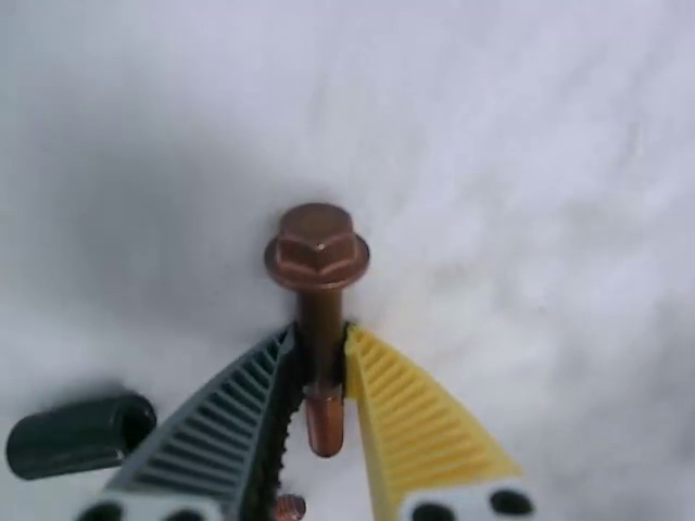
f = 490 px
Q1. Give the depth of the loose black sleeve seen at (77, 434) relative to the camera. Answer in cm. A rough figure will do. Return JSON.
A1. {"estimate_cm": 13}

Q2. between the copper bolt seen at (316, 262) and pixel (551, 305) which is further from camera
Return JSON.
A2. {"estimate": "pixel (551, 305)"}

Q3. Is pixel (106, 334) more remote from the camera than pixel (390, 124)? Return JSON.
A3. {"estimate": true}

